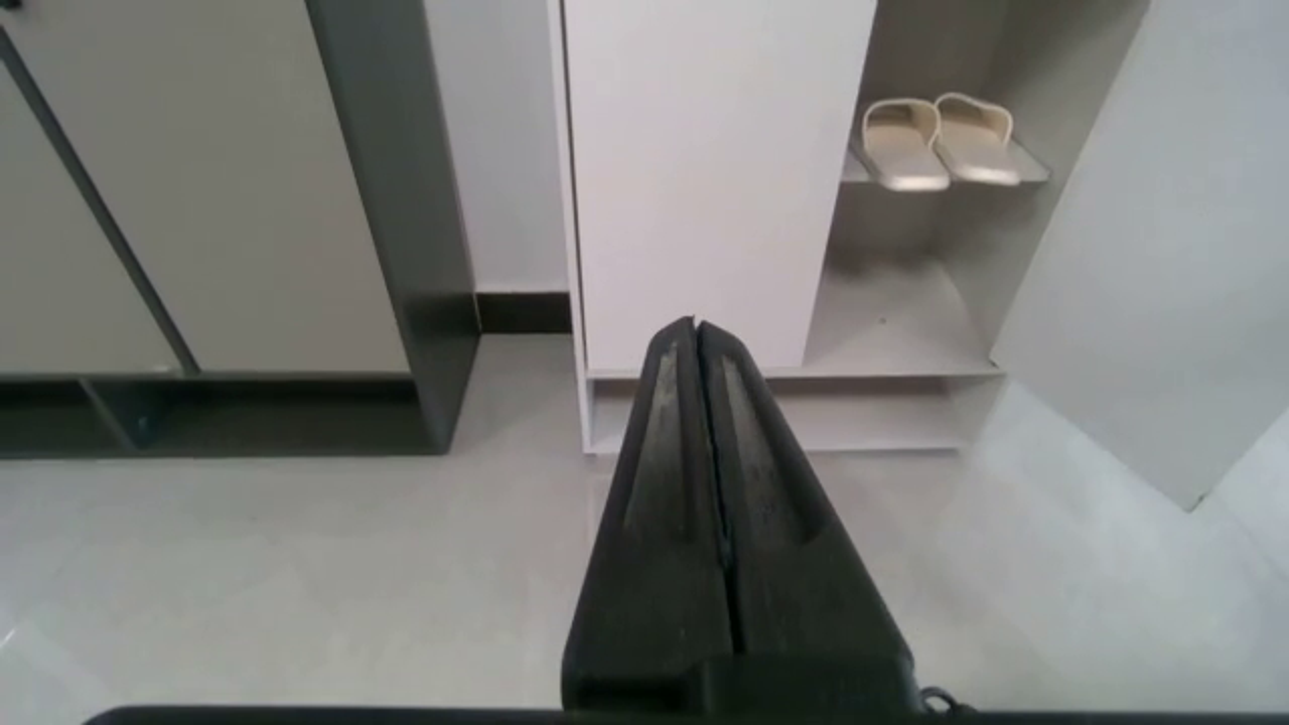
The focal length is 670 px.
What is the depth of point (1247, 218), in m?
0.482
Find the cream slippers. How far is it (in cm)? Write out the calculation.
Position in the image: (947, 141)
Edge pixels: (858, 148), (1009, 136)
Apparent span = sqrt((1009 - 858)^2 + (148 - 136)^2) = 151 px
True span ≈ 15.8 cm
Distance from the camera = focal length * true span / apparent span = 670 * 15.8 / 151 = 70.1 cm
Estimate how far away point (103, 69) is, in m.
0.541
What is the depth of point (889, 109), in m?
0.713
